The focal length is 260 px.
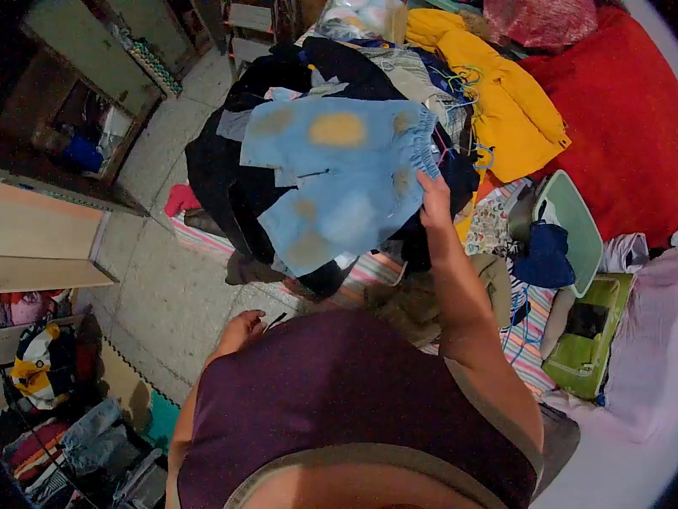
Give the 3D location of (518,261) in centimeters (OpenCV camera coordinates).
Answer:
(63.2, 2.4, 76.5)

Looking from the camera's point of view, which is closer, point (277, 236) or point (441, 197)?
point (441, 197)

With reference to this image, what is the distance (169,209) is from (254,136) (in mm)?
398

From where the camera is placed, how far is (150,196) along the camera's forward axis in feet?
4.171

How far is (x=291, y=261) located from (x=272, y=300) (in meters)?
0.599

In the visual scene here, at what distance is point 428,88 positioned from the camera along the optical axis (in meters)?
0.544

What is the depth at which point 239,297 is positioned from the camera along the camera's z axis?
4.262 ft

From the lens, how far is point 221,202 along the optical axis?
0.739 m

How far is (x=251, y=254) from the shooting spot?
0.803 m

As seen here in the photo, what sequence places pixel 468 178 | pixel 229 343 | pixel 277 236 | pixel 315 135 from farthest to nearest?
pixel 277 236 → pixel 315 135 → pixel 468 178 → pixel 229 343

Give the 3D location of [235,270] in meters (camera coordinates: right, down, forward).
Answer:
(-0.388, 0.060, 0.921)

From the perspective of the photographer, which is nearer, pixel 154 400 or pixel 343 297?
pixel 343 297

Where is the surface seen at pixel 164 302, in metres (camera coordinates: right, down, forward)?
(-0.998, 0.275, 1.235)

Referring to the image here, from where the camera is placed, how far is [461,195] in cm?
56.3

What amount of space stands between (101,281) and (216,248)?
3.926 feet

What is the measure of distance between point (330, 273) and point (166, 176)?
1287 mm

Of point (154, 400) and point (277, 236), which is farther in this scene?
point (154, 400)

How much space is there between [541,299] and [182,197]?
1.451 metres

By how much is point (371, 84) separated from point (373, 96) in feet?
0.161

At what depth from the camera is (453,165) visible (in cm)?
55.4

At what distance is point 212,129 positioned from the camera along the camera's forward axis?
2.297ft

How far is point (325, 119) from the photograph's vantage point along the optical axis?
2.159 ft

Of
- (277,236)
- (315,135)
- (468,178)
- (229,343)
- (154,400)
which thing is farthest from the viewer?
(154,400)
